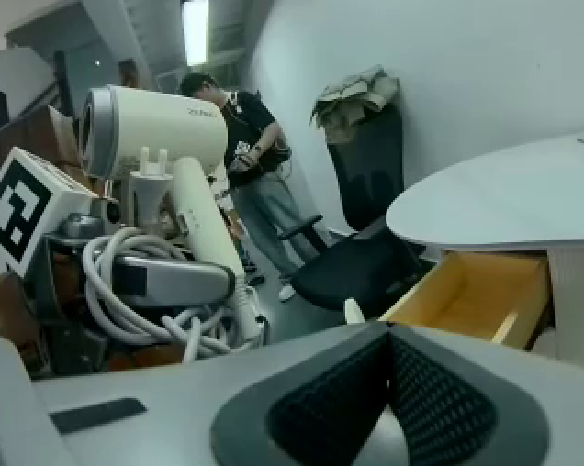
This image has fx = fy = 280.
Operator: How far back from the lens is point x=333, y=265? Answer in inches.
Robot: 47.9
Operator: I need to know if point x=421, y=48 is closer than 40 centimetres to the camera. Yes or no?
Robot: no
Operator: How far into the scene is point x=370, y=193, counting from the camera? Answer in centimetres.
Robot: 124.5
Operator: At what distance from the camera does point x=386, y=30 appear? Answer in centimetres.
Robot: 96.5
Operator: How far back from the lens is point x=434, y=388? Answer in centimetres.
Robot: 7.1
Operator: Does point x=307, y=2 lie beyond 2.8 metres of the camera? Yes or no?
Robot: no
